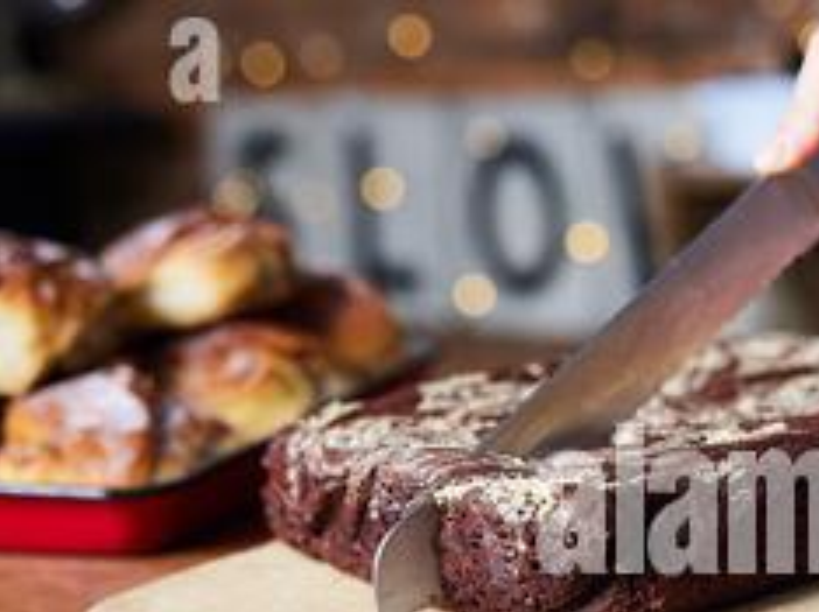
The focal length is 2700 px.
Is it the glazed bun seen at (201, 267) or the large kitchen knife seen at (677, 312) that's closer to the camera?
The nearer one is the large kitchen knife.
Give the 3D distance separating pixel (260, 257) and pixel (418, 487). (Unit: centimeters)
The distance is about 30.6 cm.
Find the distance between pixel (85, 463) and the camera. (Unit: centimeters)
Looks like 118.5 cm.
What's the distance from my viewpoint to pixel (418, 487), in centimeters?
104.5 cm, roughly.
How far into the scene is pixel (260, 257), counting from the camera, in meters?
I'd say 1.307 m.
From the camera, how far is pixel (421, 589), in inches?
Somewhere near 40.5 in.
